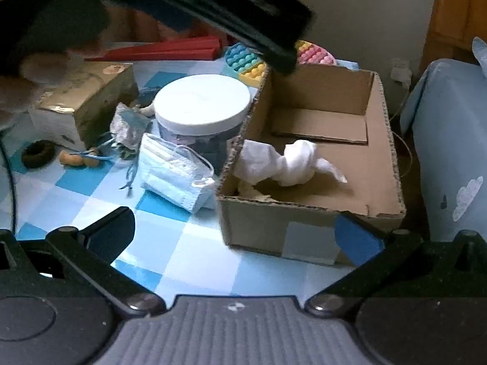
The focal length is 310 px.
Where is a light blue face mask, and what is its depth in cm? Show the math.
Pixel: (171, 170)
Edge pixels: (161, 196), (186, 147)
Apparent size = √((186 - 161)² + (196 - 147)²) = 55 px
Real size ≈ 5.0 cm
Distance = focal length × real size / apparent size = 310 × 5.0 / 55 = 28.2 cm
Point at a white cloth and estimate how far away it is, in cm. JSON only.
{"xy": [259, 161], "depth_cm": 25.2}
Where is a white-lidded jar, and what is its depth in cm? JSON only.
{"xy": [201, 112], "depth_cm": 28.1}
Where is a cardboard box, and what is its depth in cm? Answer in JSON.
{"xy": [333, 106], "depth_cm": 38.3}
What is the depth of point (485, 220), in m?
0.457
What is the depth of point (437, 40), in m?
0.869
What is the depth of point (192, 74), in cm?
49.7
